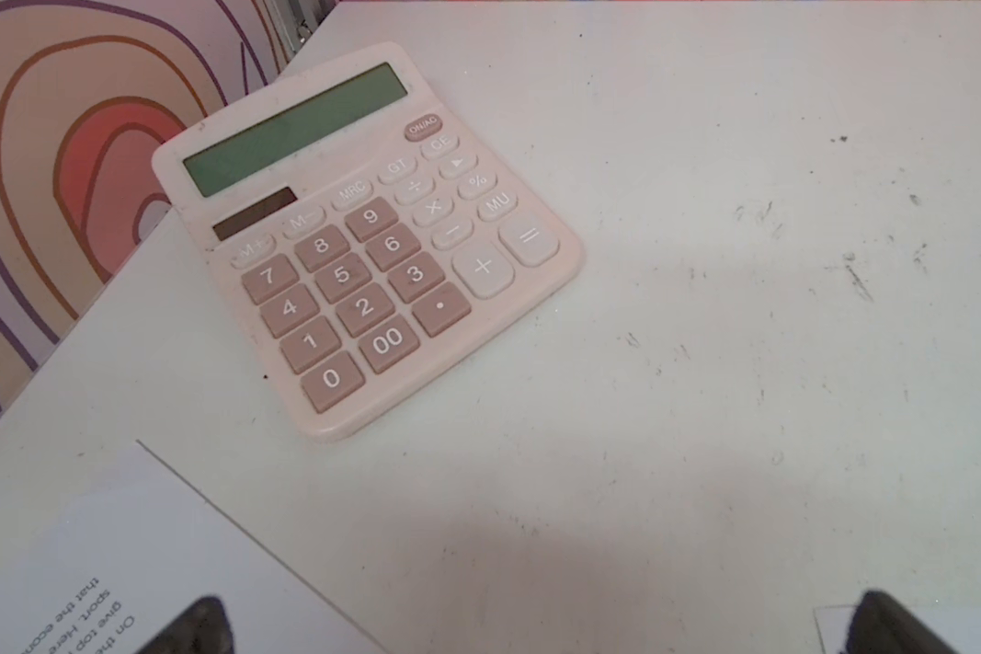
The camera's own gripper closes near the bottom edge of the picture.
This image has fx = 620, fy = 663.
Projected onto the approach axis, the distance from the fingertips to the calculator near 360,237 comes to 16.3 cm.
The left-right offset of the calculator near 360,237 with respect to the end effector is 6.4 cm to the left.
